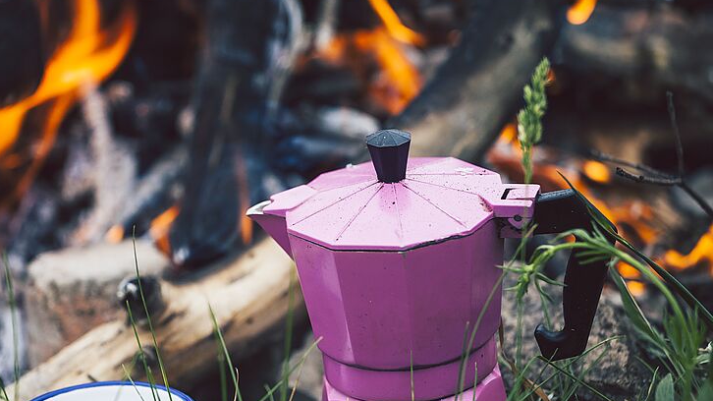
1. i need the depth for the coffee pot lid
roughly 21.1 in
2. Estimate the distance that separates point (472, 395) and the pink moka pot at (418, 295).
roughly 2.4 in
3. what depth is the faceted pot body at
roughly 20.8 in
